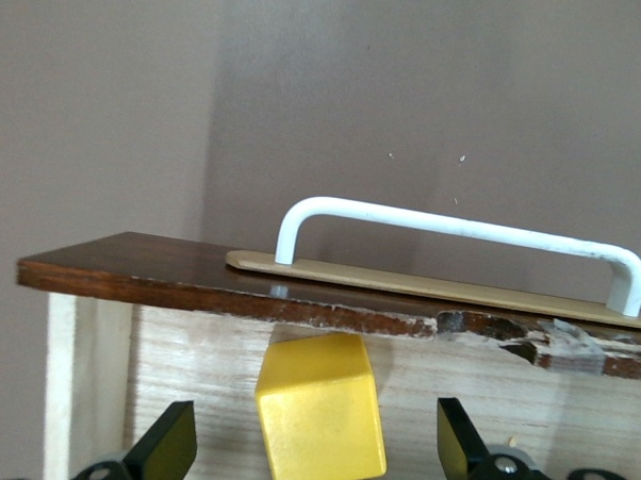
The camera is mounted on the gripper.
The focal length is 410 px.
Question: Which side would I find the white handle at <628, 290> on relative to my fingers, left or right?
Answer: My answer: right.

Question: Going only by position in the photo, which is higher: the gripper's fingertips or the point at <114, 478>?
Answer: In the photo, the gripper's fingertips appear higher than the point at <114, 478>.

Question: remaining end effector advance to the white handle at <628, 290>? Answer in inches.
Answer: 0.9 in.

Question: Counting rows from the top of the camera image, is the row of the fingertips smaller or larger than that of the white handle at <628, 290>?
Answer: The row number is larger for the fingertips.

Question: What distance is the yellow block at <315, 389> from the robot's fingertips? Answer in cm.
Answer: 0.7 cm.

